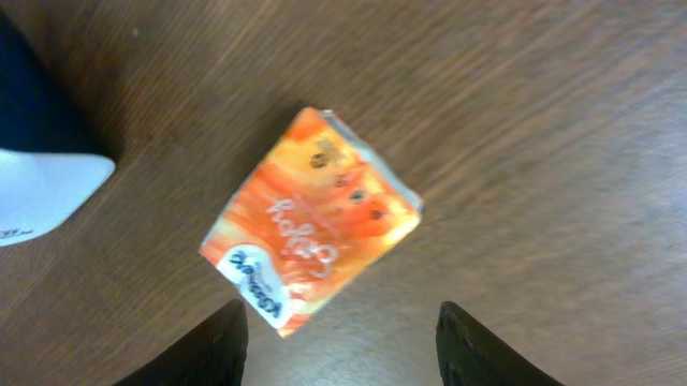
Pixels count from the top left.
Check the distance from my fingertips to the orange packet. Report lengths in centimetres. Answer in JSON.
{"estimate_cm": 3.8}
